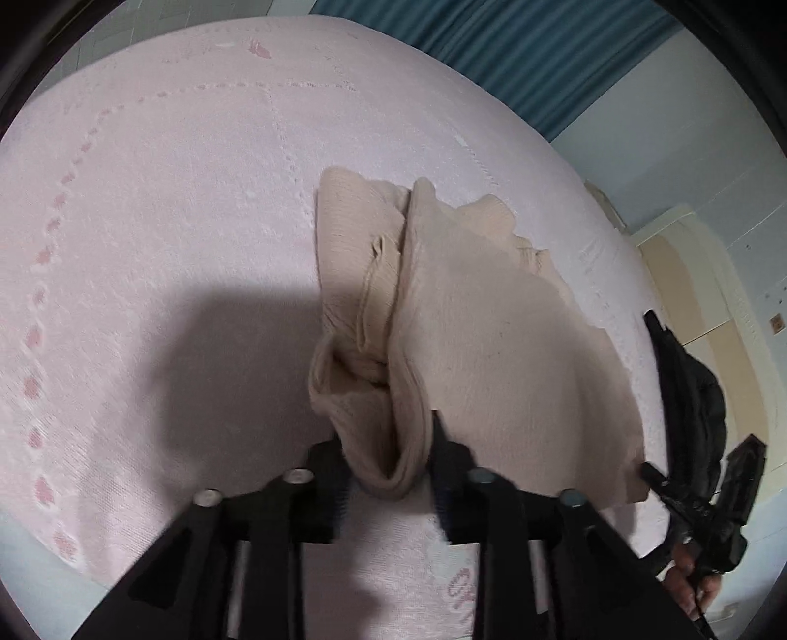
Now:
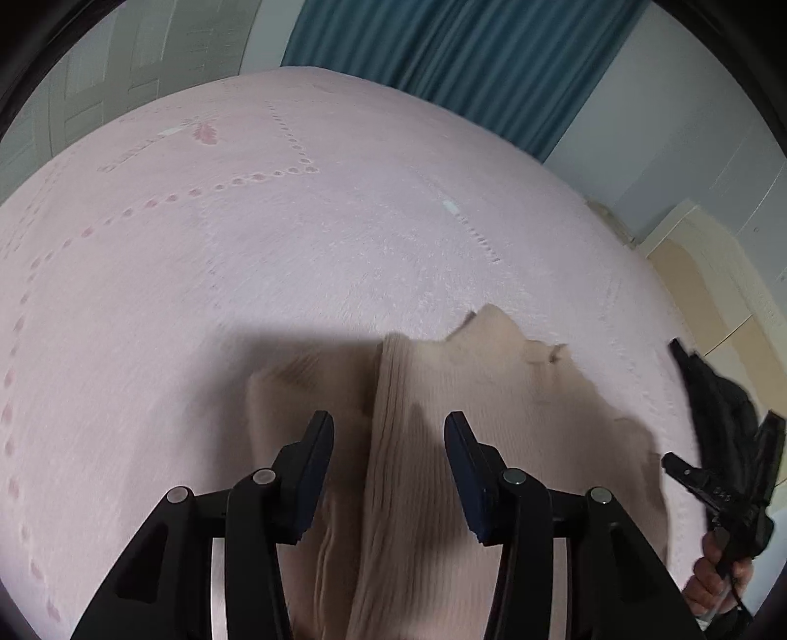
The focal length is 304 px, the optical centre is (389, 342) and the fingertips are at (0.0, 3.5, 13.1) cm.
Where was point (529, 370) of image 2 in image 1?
[518, 254]
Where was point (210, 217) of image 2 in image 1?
[274, 100]
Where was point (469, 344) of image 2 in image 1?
[471, 212]
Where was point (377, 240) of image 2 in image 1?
[402, 141]
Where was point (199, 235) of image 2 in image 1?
[267, 108]
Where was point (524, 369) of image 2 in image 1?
[513, 251]
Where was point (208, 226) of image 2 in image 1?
[273, 105]
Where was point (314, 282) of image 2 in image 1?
[357, 150]
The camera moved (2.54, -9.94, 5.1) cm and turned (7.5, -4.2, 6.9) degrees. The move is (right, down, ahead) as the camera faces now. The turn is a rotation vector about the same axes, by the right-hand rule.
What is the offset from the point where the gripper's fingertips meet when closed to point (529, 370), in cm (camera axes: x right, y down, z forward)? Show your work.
Same point in image 1: (518, 254)
Lens distortion: too large to triangulate
Depth by eye ~ 23.7 cm
Right of the camera ~ 11.9 cm
Down from the camera ~ 2.4 cm
From the fingertips = (right, down, depth) - fingertips = (11.9, 2.4, 23.7) - (0.0, 3.5, 13.1) = (11.9, -1.1, 10.6) cm
Is that point where the fingertips would close? no
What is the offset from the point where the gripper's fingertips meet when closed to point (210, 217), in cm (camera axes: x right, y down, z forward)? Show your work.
Same point in image 1: (274, 100)
Lens distortion: too large to triangulate
Depth by eye ~ 21.7 cm
Right of the camera ~ -15.7 cm
Down from the camera ~ -10.9 cm
From the fingertips = (right, down, depth) - fingertips = (-15.7, -10.9, 21.7) - (0.0, 3.5, 13.1) = (-15.7, -14.4, 8.6) cm
Is that point where the fingertips would close? no
